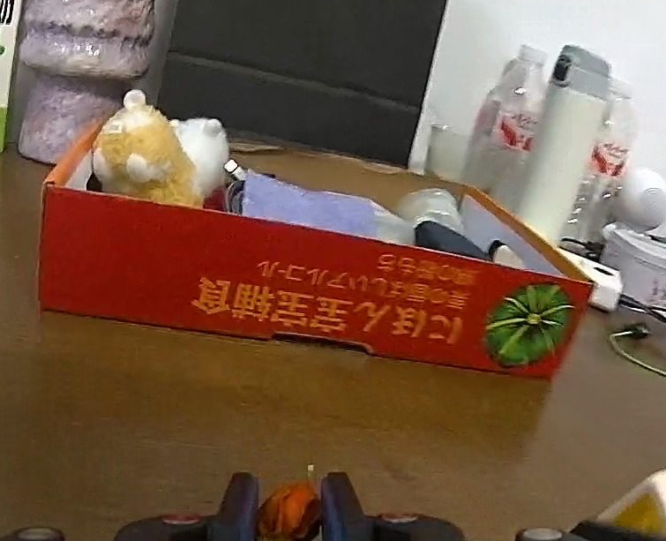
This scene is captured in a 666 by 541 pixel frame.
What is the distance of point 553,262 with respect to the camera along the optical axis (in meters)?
0.435

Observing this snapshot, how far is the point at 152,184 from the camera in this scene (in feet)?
1.393

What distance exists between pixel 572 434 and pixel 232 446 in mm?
196

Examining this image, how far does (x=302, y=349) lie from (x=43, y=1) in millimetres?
428

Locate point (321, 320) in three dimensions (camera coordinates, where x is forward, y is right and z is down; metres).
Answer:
(0.360, -0.006, 0.027)

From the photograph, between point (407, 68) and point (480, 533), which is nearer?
point (480, 533)

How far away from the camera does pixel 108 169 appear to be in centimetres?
41.2

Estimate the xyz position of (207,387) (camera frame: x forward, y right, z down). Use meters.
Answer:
(0.306, -0.059, 0.055)

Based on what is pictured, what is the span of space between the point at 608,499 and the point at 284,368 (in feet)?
0.593

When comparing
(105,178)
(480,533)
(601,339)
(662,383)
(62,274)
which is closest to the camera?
(480,533)

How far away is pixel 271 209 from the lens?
45.4 cm

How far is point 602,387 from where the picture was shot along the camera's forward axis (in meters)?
0.420

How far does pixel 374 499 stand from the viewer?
0.839 feet

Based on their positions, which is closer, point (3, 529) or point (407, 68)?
point (3, 529)

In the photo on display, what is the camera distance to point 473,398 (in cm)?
36.2

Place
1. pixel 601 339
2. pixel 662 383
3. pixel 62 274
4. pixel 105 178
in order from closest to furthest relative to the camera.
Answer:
1. pixel 62 274
2. pixel 105 178
3. pixel 662 383
4. pixel 601 339

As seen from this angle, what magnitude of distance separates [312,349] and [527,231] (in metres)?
0.205

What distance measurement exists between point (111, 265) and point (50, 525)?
0.514ft

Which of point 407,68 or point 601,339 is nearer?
point 601,339

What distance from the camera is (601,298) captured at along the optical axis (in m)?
0.579

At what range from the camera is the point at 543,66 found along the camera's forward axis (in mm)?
709

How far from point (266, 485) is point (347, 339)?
0.133 m

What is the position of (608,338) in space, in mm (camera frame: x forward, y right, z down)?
(517, 231, 53)
